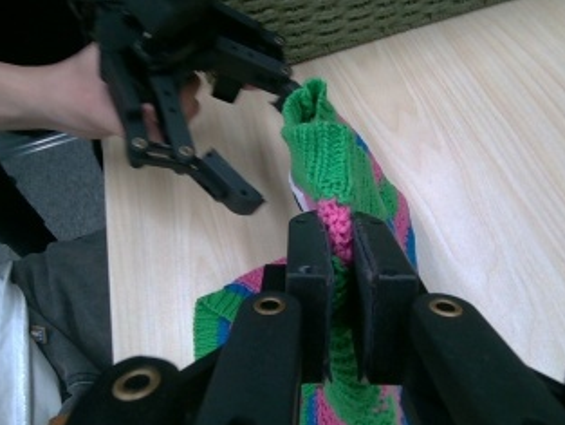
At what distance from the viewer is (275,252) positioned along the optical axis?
272 millimetres

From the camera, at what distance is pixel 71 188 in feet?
3.788

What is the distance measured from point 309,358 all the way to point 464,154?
0.253 m

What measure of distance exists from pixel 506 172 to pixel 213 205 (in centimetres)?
21.2

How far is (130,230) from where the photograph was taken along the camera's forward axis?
0.302 metres

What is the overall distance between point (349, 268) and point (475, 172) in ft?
0.731

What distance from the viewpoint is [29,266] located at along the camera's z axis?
411 millimetres

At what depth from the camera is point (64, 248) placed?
0.403m

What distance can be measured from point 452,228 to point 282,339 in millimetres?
227

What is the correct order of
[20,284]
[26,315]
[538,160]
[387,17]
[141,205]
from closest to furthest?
[538,160] < [141,205] < [387,17] < [26,315] < [20,284]

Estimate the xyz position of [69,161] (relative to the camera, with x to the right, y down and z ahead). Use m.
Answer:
(-0.647, -0.153, 1.210)

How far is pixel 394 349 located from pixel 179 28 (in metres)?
0.203

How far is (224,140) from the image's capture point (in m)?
0.329

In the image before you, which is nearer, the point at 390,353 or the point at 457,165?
the point at 390,353

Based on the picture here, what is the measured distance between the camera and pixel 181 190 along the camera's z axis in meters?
0.312

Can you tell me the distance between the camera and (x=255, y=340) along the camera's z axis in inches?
2.38

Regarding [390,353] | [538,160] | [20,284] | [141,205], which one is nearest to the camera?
[390,353]

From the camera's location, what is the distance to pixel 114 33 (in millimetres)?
206

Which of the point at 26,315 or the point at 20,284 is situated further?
the point at 20,284

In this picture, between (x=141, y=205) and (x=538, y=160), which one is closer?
(x=538, y=160)

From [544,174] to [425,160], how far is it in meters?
0.080

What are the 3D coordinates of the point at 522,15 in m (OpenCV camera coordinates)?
(0.212, -0.174, 0.337)

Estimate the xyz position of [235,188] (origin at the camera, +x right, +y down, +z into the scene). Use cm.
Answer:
(-2.4, -1.2, 20.3)
